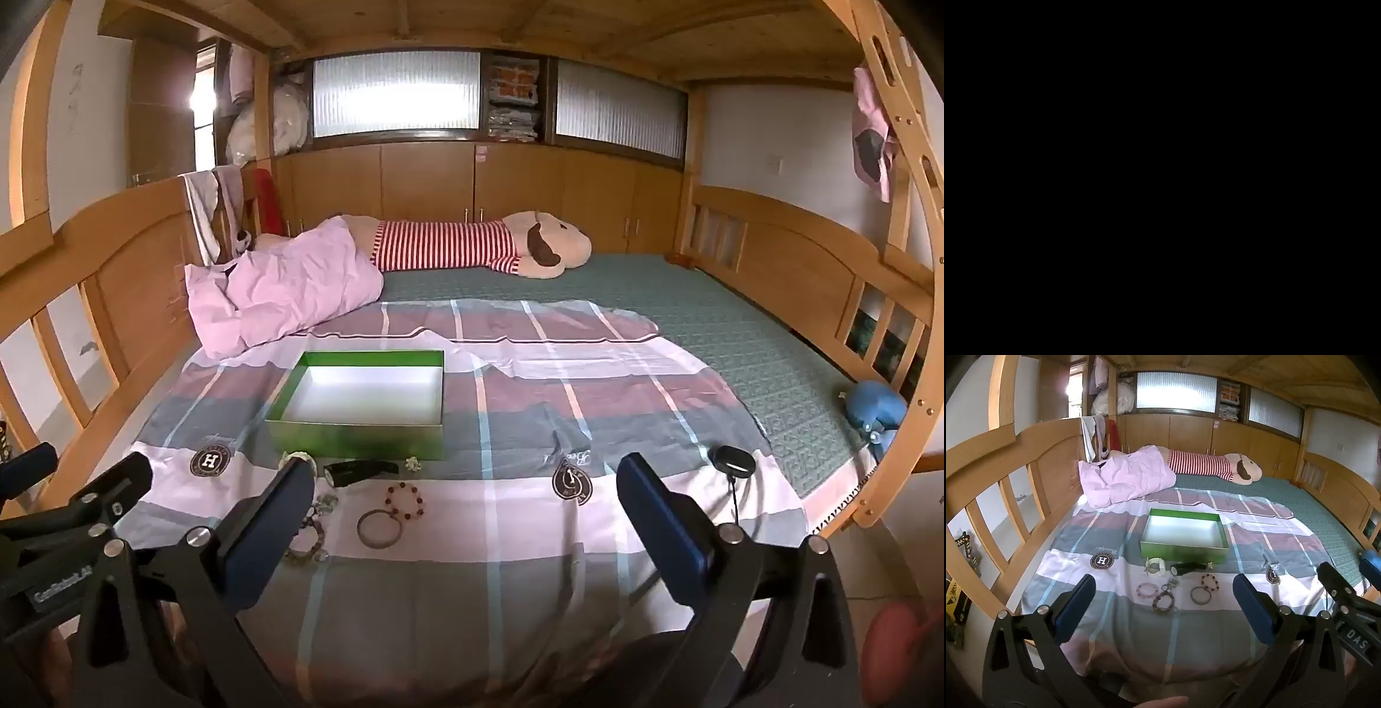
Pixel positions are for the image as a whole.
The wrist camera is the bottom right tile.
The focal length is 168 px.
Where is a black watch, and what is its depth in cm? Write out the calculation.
Position in the image: (1186, 567)
Opposite edges: (1170, 570), (1207, 567)
Span in the image = sqrt((1207 - 1170)^2 + (570 - 567)^2) = 37 px
Real span: about 11.6 cm
Distance from the camera = focal length * real span / span in the image = 168 * 11.6 / 37 = 52.7 cm
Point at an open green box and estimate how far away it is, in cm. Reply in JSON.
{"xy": [1184, 549], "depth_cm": 49.8}
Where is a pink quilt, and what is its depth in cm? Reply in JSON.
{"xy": [1125, 477], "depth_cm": 83.1}
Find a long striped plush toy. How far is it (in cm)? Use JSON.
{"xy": [1212, 466], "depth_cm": 120.4}
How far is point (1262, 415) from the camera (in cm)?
113.1
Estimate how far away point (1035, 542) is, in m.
0.471
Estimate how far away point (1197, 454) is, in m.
1.255
